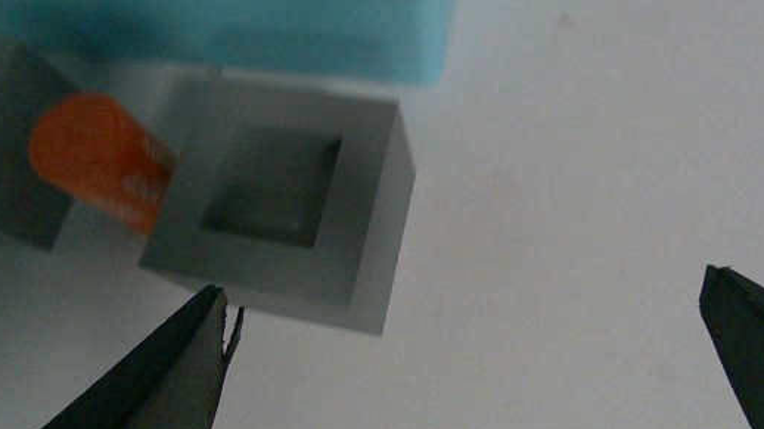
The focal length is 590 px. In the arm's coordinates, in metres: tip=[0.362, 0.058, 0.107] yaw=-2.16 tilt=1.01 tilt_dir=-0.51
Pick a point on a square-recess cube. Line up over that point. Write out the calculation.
Square-recess cube: at (375, 241)
Spot straight below the gripper: (459, 398)
Gap right in the image ≈ -0.031 m
Gap up in the image ≈ 0.055 m
Image right, in the arm's axes = (cos(yaw), sin(yaw)) = (cos(-2.16), sin(-2.16)) = (-0.556, -0.831)
Image up, in the arm's axes = (-sin(yaw), cos(yaw)) = (0.831, -0.556)
Move = gap right × image right + gap up × image up = -0.031 × (-0.556, -0.831) + 0.055 × (0.831, -0.556) = (0.063, -0.005) m
Goal = tip + move = (0.362, 0.058) + (0.063, -0.005) = (0.425, 0.053) m
Distance to move = √(0.063² + (-0.005)²) = 0.063 m
Lined up before the move (within 0.02 m)? 0.063 ≥ 0.02, so no
